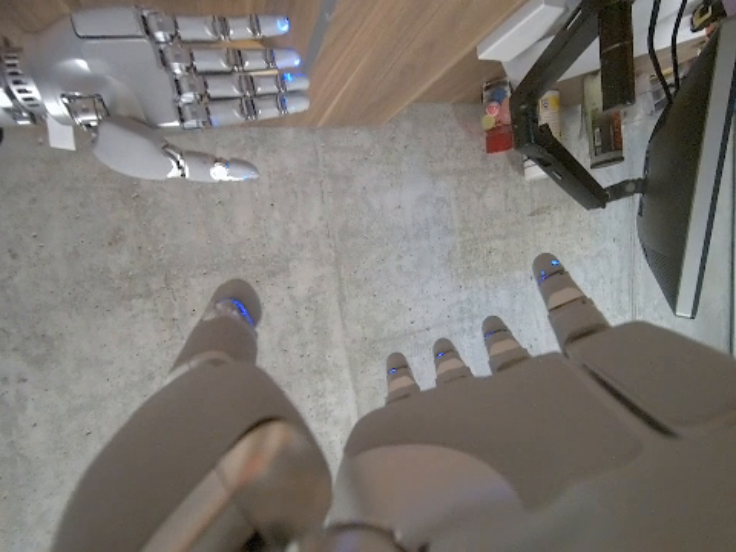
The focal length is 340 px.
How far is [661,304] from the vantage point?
137.1 cm

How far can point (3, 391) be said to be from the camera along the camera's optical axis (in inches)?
24.86

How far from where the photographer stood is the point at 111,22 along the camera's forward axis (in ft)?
0.908

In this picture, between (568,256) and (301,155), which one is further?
(568,256)

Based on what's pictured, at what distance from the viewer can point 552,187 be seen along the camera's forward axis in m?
1.109

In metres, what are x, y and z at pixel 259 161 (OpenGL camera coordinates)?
(-0.237, 0.231, -0.779)

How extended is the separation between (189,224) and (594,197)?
868 mm

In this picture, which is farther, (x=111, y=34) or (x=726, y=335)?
(x=726, y=335)

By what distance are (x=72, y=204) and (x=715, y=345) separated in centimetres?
245.8

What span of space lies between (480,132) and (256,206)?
0.662 m

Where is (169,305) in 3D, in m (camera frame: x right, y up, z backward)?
(-0.409, -0.059, -0.723)

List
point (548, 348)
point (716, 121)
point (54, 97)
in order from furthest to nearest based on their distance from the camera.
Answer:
1. point (548, 348)
2. point (716, 121)
3. point (54, 97)

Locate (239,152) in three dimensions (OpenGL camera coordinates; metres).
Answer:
(-0.275, 0.244, -0.763)

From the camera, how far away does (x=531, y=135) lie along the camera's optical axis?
0.645 meters

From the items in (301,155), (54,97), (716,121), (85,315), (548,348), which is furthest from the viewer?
(548,348)

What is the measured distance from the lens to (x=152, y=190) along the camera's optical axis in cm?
70.6

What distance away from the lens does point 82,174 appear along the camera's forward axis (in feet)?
2.176

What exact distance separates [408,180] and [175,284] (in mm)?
598

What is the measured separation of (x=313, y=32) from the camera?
0.459 metres

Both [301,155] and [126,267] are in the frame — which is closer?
[126,267]

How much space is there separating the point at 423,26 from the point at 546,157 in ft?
1.160

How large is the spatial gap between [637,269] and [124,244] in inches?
64.94

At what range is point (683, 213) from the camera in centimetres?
49.5
